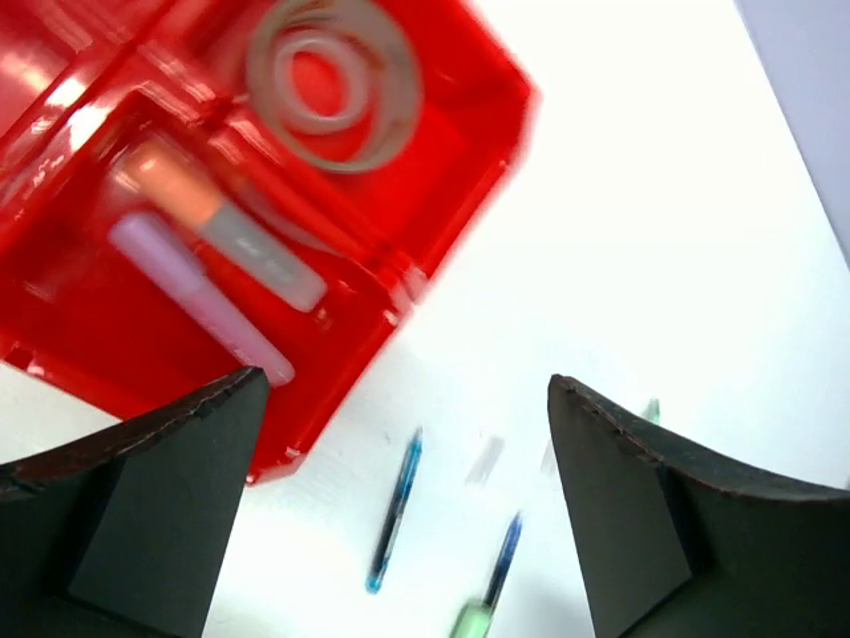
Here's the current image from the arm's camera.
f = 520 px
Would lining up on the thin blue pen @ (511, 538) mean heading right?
yes
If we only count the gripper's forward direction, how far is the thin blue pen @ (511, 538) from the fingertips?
approx. 2.2 inches
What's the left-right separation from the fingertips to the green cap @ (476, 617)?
right: 1.8 inches
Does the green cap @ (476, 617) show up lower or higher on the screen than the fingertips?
lower
